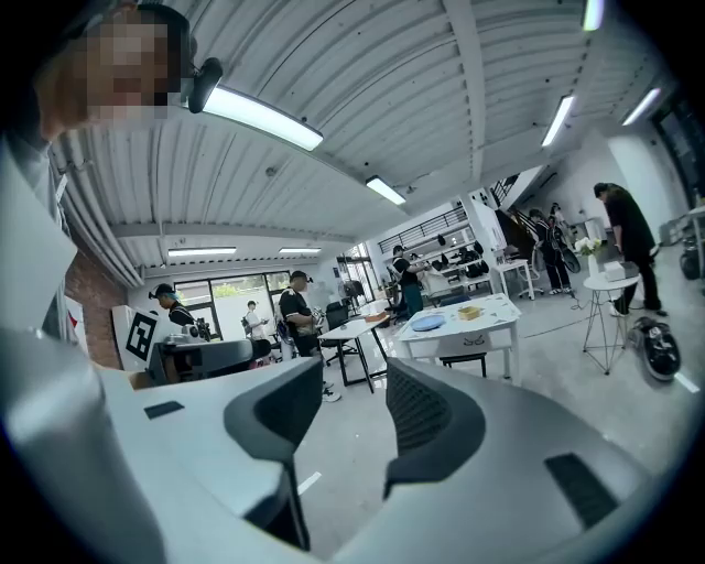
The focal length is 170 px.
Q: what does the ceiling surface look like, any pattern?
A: It's pale and ribbed, with long parallel ridges like corrugated metal.
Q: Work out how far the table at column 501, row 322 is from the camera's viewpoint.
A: Somewhere near 0.67m.
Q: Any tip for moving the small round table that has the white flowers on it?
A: Clear the flowers and other items off the top first, then lift it upright and keep it level, since its legs are thin.
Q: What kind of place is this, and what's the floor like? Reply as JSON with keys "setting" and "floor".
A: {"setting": "open indoor workspace with several people and tables", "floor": "smooth, pale grey"}
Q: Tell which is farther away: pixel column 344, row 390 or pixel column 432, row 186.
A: Farther: pixel column 432, row 186
